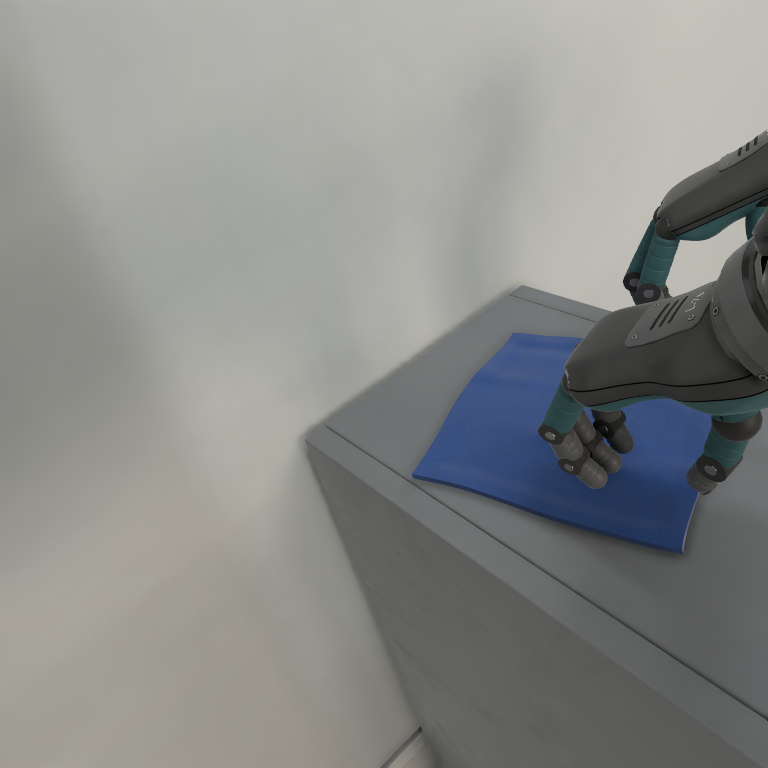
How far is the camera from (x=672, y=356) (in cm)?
27.8

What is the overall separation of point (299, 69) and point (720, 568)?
41.2 centimetres

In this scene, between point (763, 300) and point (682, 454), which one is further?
point (682, 454)

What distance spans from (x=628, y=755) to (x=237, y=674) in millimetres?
359

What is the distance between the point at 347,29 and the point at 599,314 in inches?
12.51

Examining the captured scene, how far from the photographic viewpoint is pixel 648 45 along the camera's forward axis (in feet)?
2.269

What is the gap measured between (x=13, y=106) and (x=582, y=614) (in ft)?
1.373

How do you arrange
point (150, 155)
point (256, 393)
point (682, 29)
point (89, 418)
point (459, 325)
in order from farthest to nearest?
point (682, 29)
point (459, 325)
point (256, 393)
point (89, 418)
point (150, 155)

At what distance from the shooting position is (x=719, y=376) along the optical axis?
259 mm

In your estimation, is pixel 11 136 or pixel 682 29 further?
pixel 682 29

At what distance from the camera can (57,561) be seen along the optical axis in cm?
46.4

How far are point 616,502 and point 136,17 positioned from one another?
410mm

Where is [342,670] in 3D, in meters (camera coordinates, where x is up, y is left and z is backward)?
(-0.309, 0.045, -0.720)

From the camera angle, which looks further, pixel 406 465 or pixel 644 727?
pixel 406 465

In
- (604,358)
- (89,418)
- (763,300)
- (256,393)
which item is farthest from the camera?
(256,393)

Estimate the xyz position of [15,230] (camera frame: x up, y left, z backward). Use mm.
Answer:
(87, 210, -379)

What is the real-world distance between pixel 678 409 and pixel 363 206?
282 millimetres

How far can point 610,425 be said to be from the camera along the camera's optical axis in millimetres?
396

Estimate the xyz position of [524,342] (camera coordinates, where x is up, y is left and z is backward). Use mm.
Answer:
(36, -123, -585)

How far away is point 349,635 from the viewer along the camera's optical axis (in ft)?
2.318

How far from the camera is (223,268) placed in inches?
18.49

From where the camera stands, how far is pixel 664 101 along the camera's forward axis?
0.744 metres

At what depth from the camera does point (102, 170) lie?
0.398 metres
